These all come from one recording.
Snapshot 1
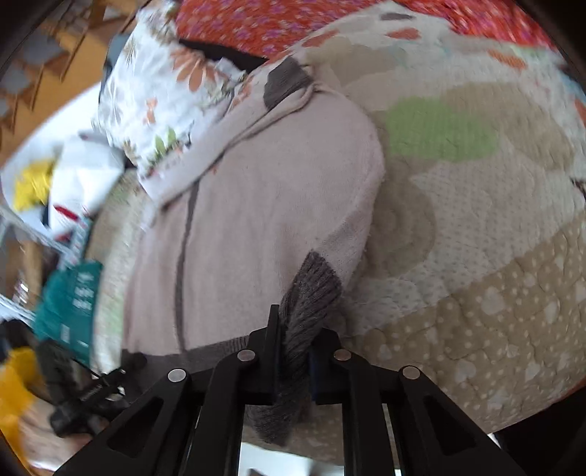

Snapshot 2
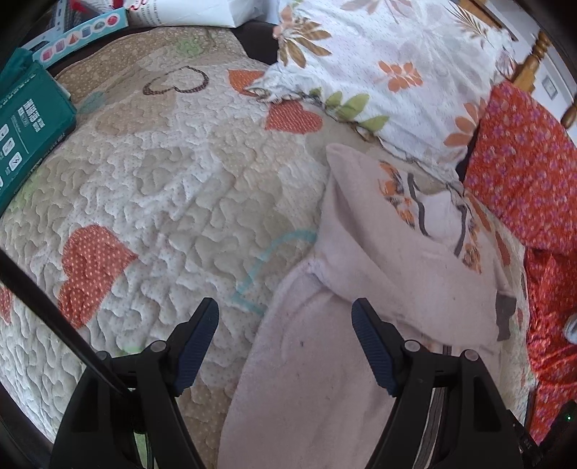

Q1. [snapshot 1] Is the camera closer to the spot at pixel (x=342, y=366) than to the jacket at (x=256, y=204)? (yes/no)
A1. yes

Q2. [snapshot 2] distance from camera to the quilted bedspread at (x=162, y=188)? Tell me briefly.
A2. Around 18.6 centimeters.

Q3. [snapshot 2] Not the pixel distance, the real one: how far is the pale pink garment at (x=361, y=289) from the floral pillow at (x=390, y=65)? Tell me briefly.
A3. approx 34.6 centimeters

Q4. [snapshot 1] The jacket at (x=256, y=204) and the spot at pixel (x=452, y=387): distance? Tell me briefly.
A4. 20.0 centimeters

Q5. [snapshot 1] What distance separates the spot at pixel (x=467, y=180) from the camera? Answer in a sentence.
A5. The spot at pixel (x=467, y=180) sits about 10.3 centimeters away.

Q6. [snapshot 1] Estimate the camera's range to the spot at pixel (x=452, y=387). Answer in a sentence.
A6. It's roughly 7.4 centimeters from the lens.

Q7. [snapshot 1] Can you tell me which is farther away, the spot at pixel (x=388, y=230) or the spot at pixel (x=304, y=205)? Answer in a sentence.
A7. The spot at pixel (x=304, y=205) is more distant.

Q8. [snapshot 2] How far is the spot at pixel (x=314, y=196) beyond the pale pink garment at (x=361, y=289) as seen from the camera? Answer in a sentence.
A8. It's 6.1 centimeters deeper.

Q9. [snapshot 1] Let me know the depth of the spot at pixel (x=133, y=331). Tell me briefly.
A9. 27.3 centimeters, roughly.

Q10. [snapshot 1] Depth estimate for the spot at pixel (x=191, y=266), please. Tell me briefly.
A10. About 21.9 centimeters.

